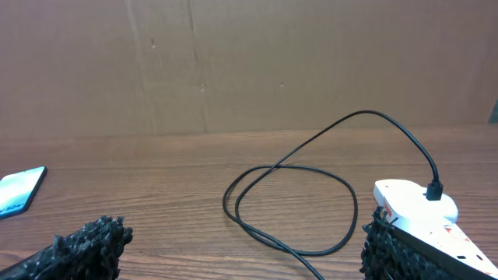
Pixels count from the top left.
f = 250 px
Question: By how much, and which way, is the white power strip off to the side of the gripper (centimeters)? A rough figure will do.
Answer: 19 centimetres right

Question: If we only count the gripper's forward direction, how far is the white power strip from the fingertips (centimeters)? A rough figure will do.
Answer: about 14 centimetres

